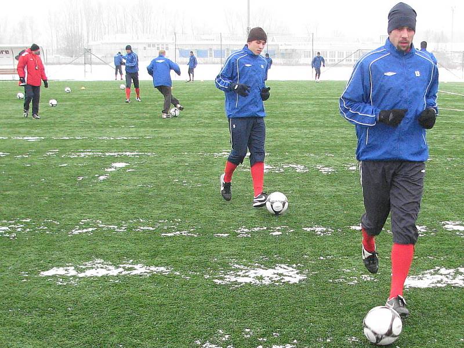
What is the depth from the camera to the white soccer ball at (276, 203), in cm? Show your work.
Edges: (276, 191), (276, 215)
Actual size across the view ≈ 25.7 cm
Apparent size = 215 − 191 = 24 px
Focal length ≈ 600 px
Depth = focal length × actual size / apparent size = 600 × 25.7 / 24 = 642.5 cm
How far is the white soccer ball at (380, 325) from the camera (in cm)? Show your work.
Edges: (362, 325), (402, 325)
Actual size across the view ≈ 23.7 cm
Apparent size = 402 − 362 = 40 px
Depth = focal length × actual size / apparent size = 600 × 23.7 / 40 = 355.5 cm
